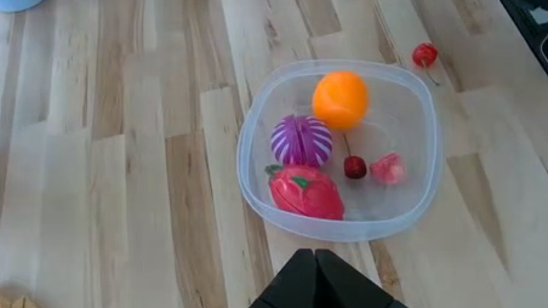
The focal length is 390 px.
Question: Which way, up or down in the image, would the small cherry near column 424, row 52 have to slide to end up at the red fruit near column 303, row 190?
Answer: Down

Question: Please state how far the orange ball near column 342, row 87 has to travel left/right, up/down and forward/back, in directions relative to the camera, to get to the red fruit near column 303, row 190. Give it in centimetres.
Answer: Left by 3.7 cm, then down by 9.5 cm, then back by 2.9 cm

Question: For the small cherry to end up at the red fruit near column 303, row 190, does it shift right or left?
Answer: Left

